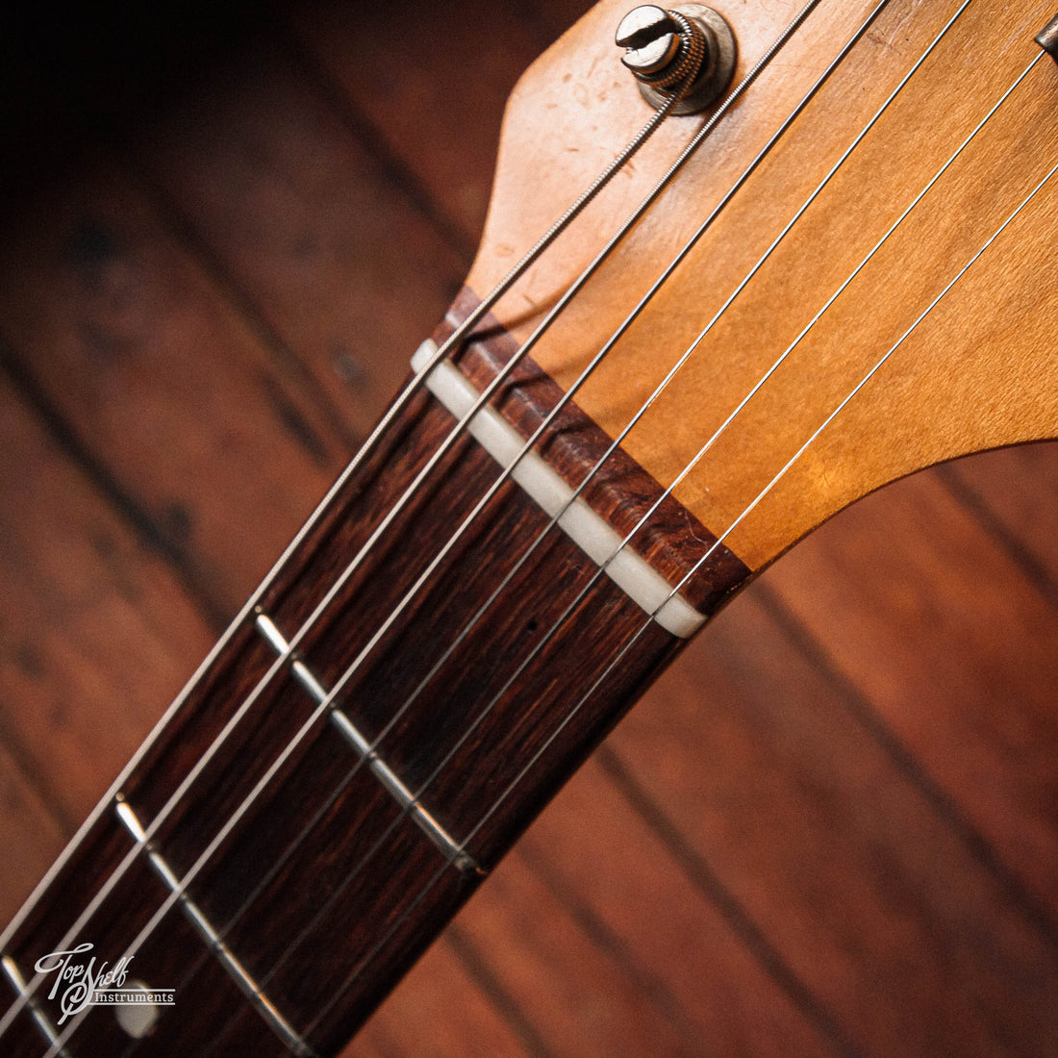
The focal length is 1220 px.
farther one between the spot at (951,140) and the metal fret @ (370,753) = the metal fret @ (370,753)
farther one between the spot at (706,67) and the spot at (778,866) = the spot at (778,866)
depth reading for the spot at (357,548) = 155 millimeters
